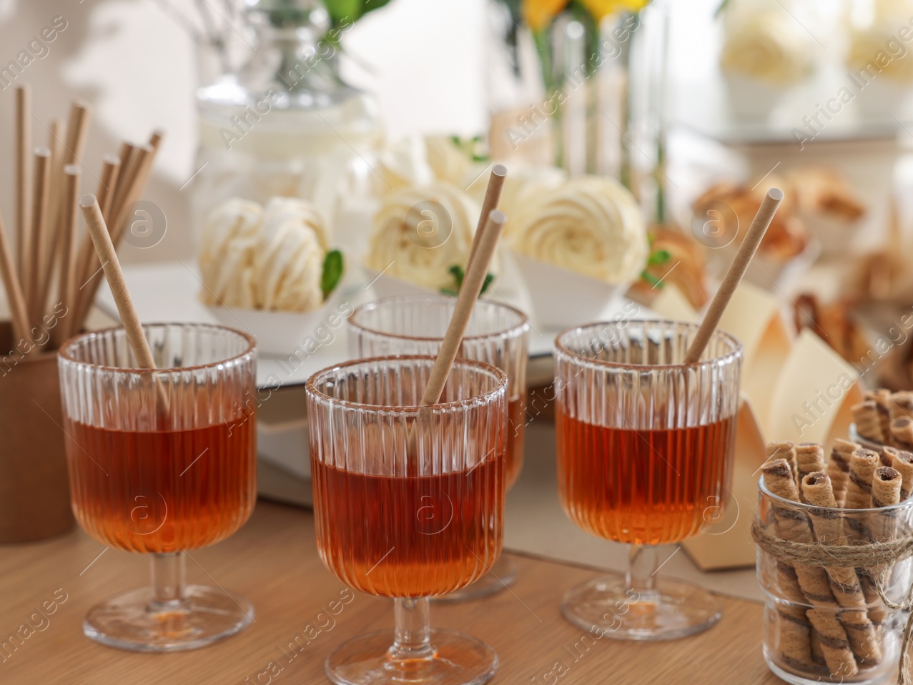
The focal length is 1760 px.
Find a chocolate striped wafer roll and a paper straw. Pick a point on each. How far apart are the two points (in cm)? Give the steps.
Chocolate striped wafer roll: pixel (809, 580), depth ≈ 73.4 cm
Paper straw: pixel (462, 308), depth ≈ 68.7 cm
Offset in the image plane ≈ 18.0 cm
Depth offset = 73.4 - 68.7 = 4.7 cm
Distance = √(offset in the image plane² + depth offset²) = √(18.0² + 4.7²) = 18.6 cm
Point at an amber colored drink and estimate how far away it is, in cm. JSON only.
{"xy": [161, 485], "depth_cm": 75.9}
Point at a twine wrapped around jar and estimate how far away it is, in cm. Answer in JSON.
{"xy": [882, 553], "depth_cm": 72.2}
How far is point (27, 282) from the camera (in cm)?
86.4
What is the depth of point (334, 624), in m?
0.804
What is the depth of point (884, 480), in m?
0.725
